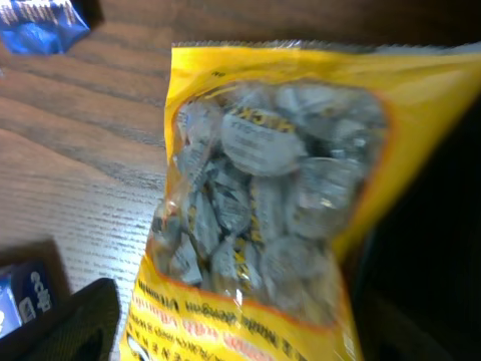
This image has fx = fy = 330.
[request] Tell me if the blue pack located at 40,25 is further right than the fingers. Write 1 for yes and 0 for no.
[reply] 0
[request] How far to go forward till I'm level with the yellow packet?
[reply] 1.6 cm.
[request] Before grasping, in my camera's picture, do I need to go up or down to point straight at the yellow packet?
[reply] Up.
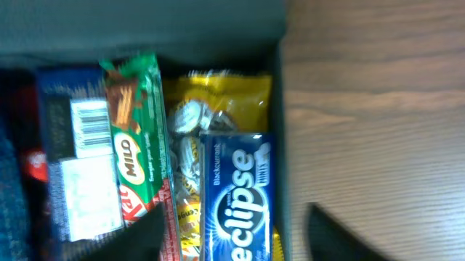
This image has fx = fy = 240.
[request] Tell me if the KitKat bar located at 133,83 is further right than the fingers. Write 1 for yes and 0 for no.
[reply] 0
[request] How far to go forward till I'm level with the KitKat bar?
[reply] 5.1 cm.
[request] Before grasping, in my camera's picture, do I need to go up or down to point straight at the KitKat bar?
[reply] Up.
